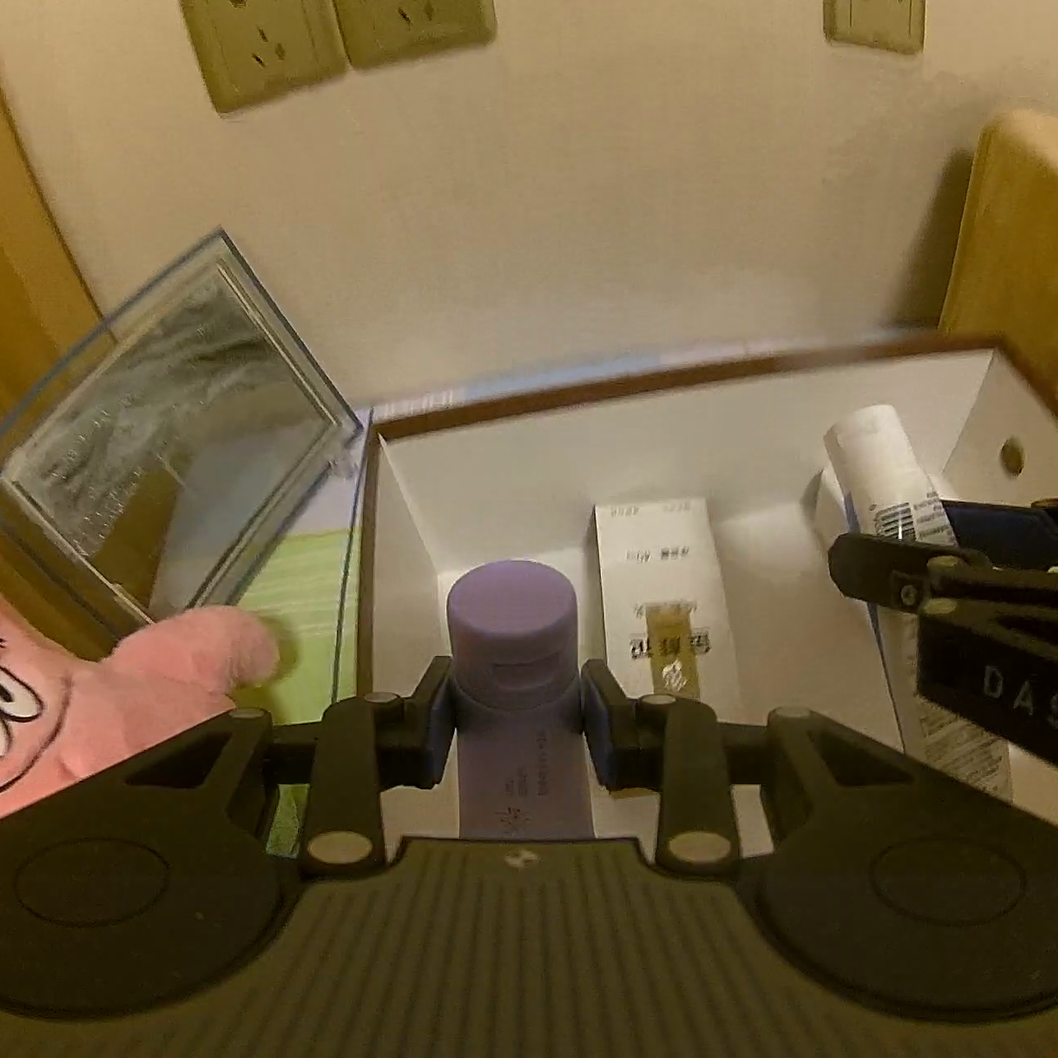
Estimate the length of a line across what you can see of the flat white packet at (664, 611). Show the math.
Physical span ≈ 5.8 cm
Opposite edges: (603, 617), (726, 606)
Span in the image = sqrt((726 - 603)^2 + (617 - 606)^2) = 123 px
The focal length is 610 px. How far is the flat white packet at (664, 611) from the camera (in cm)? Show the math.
Distance = focal length * physical span / span in the image = 610 * 5.8 / 123 = 28.8 cm
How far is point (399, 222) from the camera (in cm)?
34.7
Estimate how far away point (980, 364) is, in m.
0.262
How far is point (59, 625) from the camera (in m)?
0.250
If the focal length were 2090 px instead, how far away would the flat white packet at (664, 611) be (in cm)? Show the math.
Distance = focal length * physical span / span in the image = 2090 * 5.8 / 123 = 98.6 cm
